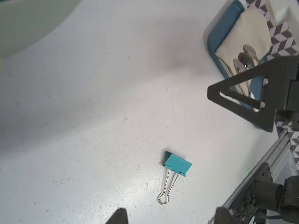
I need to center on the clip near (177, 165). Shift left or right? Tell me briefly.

Relative to my fingers, the clip near (177, 165) is on my right.

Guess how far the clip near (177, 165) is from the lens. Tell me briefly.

The camera is separated from the clip near (177, 165) by 28.5 centimetres.

